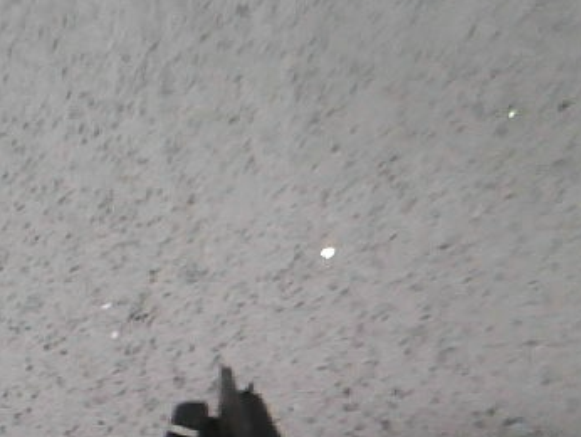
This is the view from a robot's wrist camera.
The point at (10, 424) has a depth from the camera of 251 mm.
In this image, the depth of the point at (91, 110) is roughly 309 mm.
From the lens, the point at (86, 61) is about 320 mm away.
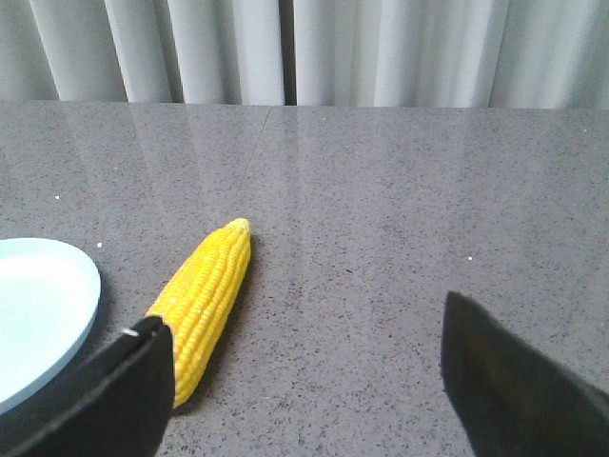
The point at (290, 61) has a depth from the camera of 683 mm.
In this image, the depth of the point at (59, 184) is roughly 525 mm.
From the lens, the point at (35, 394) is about 307 mm away.
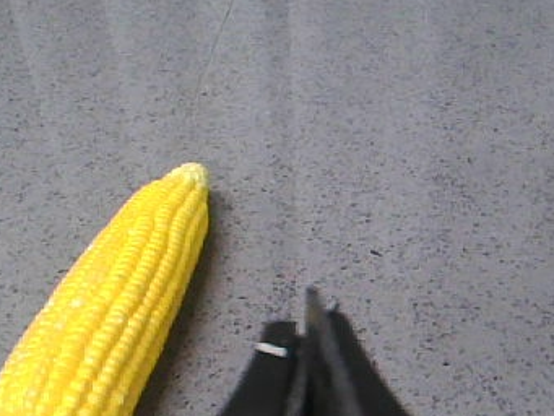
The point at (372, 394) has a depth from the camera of 91 mm.
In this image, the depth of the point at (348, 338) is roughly 106 mm.
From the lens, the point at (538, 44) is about 559 mm away.
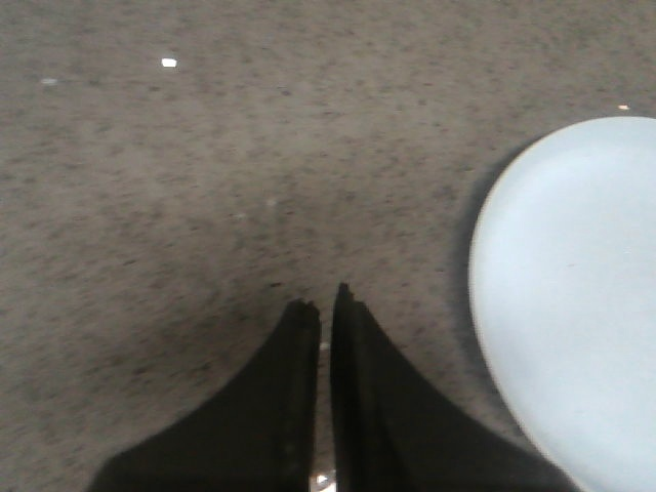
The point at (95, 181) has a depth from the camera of 233 mm.
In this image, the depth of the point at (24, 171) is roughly 231 mm.
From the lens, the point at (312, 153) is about 248 mm away.
